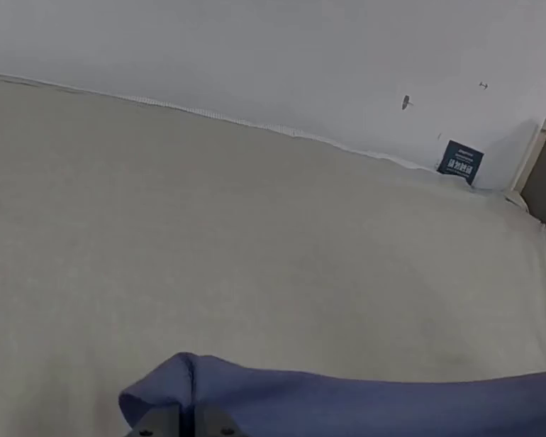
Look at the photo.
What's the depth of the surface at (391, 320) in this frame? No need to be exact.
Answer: 46 cm
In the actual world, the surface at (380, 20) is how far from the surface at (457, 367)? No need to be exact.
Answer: 96 cm
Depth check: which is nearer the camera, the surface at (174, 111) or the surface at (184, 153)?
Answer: the surface at (184, 153)
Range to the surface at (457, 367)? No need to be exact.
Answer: 43 cm
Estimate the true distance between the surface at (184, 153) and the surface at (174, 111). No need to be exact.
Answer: 26 cm
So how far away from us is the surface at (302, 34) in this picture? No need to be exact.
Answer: 103 cm
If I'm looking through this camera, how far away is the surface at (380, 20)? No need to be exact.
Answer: 105 cm
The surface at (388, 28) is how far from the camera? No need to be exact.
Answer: 107 cm
